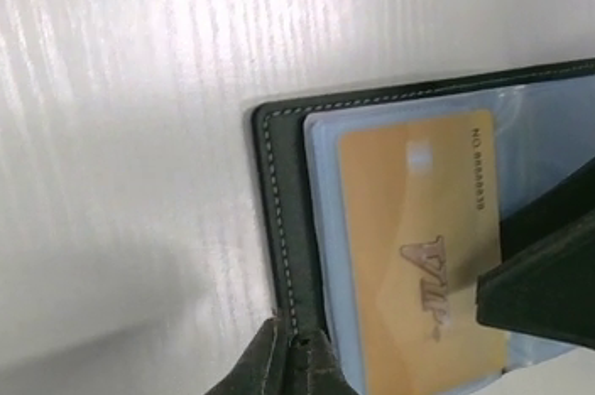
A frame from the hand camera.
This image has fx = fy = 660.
how long is the sleeved tan-gold card at pixel x=420, y=178 actually, not in the image
(in inches)
approx. 3 inches
Find the distance between the sleeved tan-gold card at pixel x=420, y=178 and the camera. (in inches)
approx. 8 inches
